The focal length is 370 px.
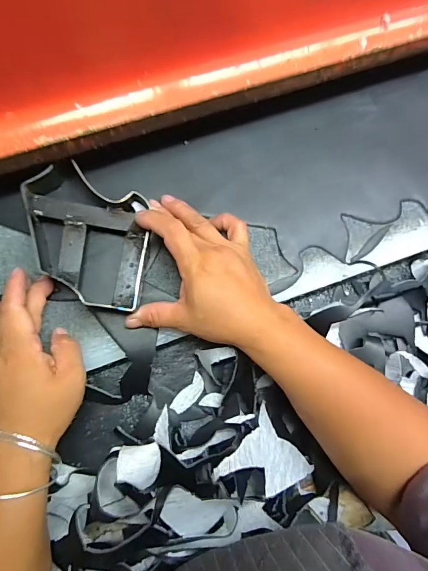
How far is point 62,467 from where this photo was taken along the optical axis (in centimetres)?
35.7

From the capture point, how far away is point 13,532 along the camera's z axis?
0.265 m

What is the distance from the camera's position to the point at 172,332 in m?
0.362

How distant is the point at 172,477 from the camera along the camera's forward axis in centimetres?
31.0

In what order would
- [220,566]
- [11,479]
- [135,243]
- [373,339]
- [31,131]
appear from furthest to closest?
[373,339], [135,243], [31,131], [11,479], [220,566]

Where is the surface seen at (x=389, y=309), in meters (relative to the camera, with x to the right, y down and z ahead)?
(0.201, 0.028, 0.420)

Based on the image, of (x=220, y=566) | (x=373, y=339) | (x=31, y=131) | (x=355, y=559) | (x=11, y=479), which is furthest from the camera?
(x=373, y=339)

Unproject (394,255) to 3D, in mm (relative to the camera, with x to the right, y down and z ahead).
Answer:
(194, -31, 400)

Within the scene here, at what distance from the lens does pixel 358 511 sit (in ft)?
1.092

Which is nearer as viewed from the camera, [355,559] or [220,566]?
[355,559]

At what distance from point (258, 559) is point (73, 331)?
0.807 feet

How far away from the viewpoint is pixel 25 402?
0.288m

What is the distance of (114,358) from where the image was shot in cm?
35.6

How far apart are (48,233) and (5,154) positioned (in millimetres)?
78

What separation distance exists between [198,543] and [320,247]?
0.302m

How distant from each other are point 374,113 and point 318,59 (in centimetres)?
10.5

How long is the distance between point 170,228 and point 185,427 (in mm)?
204

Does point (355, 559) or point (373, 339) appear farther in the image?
point (373, 339)

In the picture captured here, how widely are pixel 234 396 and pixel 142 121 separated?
0.893 ft

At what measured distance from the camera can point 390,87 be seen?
1.362 feet

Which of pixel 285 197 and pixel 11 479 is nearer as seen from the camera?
pixel 11 479

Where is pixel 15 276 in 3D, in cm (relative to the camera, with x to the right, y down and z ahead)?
(-16.8, -0.6, 32.4)

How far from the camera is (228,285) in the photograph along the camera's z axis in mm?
314
